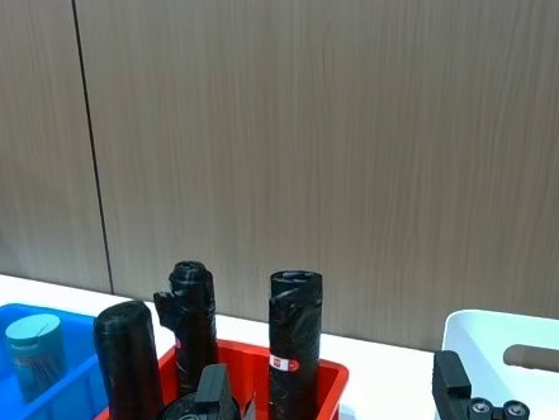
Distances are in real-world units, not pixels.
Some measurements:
[request] Next, the distance between the spot at (212, 23) and the spot at (185, 314).
[reply] 33.7 cm
[request] How far is the spot at (117, 184) away from the spot at (188, 34)?
[reply] 23.0 cm
[request] Is the distance from the camera to the spot at (188, 34) greater than the distance to the spot at (117, 184)? True or false?
[reply] false
[request] how much behind the spot at (126, 409) is the spot at (212, 23)
[reply] 21.0 cm
[request] Figure out the depth difference between the spot at (233, 260) and the closer spot at (521, 71)
[reply] 19.4 cm
[request] Is the spot at (185, 314) less than 60 cm from the camera? True or false?
[reply] true
